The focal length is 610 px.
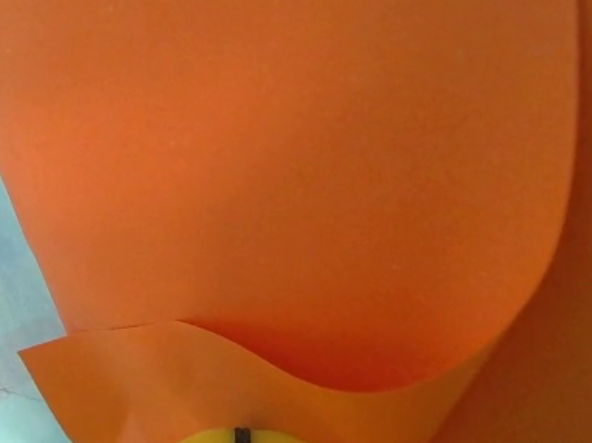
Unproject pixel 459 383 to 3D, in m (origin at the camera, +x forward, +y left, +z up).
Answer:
(0.065, -0.017, -0.017)

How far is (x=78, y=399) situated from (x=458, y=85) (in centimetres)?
9.3

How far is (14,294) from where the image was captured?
12.8 cm

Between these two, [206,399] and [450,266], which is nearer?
[450,266]

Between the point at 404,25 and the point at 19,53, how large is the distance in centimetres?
6.1

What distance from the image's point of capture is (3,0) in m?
0.09

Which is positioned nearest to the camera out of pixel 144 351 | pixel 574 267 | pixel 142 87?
pixel 574 267

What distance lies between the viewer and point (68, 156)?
0.299ft

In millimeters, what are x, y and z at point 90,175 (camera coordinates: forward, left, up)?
(90, 31, 7)

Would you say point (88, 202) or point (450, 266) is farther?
point (88, 202)

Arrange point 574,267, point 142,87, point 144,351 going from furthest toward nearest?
point 144,351
point 142,87
point 574,267

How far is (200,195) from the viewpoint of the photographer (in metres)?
0.08

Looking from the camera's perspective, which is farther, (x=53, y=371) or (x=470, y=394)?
(x=53, y=371)

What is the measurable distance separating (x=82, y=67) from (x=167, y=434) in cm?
6.3

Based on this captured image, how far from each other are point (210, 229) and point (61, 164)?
31mm

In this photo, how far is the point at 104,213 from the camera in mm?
92

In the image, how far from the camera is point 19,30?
0.09 meters

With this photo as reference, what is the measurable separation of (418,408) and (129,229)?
4.8cm

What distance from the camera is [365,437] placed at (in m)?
0.08

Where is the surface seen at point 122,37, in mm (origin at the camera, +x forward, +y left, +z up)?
(75, 22, 23)

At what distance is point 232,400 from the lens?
89mm

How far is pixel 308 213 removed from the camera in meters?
0.07
